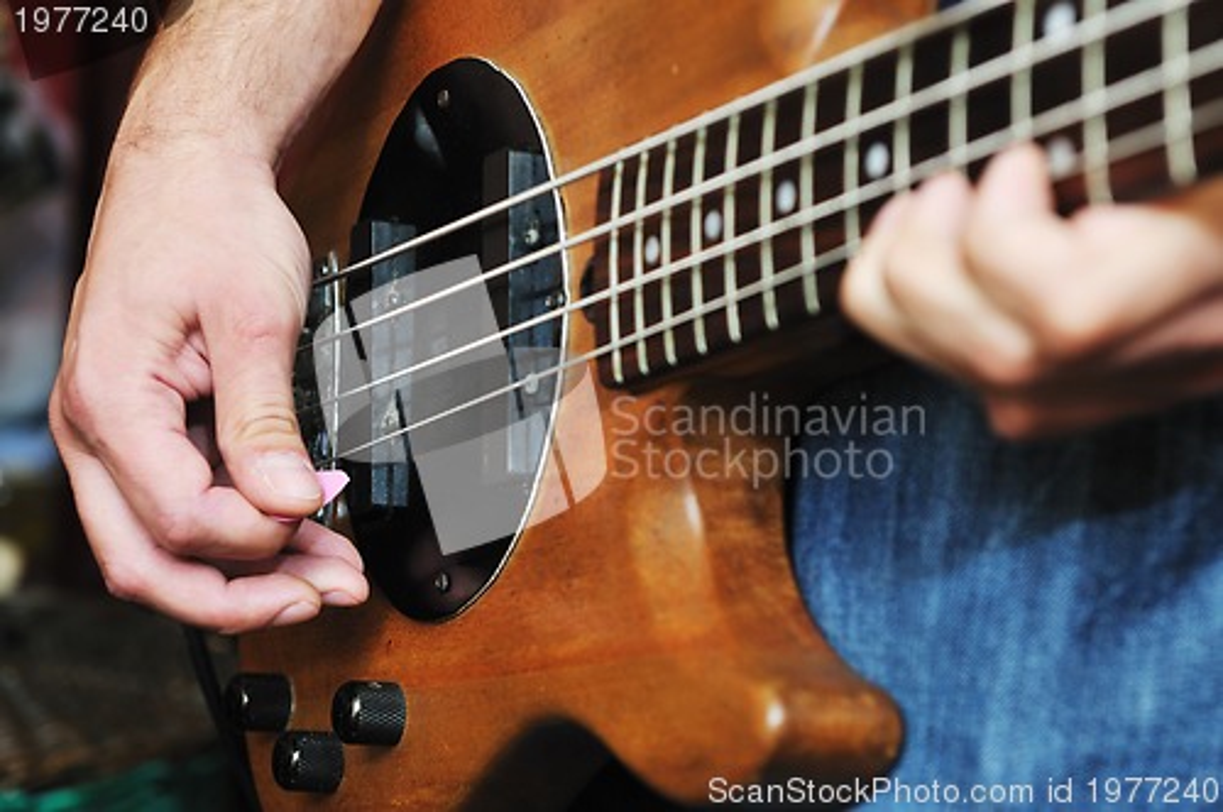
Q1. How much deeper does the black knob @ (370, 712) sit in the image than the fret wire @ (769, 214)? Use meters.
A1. by 0.104 m

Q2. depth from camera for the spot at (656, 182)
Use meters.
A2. 0.561 m.

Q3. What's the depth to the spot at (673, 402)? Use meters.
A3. 0.569 m.

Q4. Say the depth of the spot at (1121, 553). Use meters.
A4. Maybe 0.524 m.

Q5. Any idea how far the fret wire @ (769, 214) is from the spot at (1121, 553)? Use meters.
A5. Roughly 0.112 m.

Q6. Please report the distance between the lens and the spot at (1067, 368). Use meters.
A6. Looks like 0.452 m.

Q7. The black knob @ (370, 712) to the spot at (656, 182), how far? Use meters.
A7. Looks like 0.173 m.

